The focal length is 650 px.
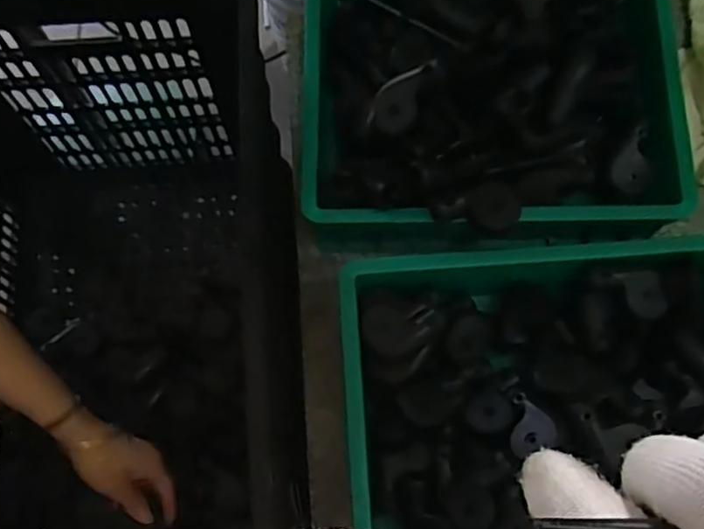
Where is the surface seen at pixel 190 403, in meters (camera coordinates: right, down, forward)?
(-0.189, 0.165, 0.736)

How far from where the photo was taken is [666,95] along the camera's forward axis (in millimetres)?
607

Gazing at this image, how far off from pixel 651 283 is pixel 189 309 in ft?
1.639

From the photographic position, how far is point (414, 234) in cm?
64.3

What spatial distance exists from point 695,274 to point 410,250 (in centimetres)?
25.2

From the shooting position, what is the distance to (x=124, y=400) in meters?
0.707

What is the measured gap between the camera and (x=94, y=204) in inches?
31.27

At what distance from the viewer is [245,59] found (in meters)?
0.582

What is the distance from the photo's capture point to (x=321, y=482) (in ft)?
1.879

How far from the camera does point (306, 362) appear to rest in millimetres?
611

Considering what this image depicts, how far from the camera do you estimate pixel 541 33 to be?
565mm

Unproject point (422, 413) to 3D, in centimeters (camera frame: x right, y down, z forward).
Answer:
(5.7, 12.6, 52.4)

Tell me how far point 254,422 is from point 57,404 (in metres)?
0.200

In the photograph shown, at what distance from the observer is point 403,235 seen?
2.109ft

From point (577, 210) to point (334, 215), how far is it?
23.2 cm

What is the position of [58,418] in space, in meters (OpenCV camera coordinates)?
(-0.251, 0.134, 0.539)
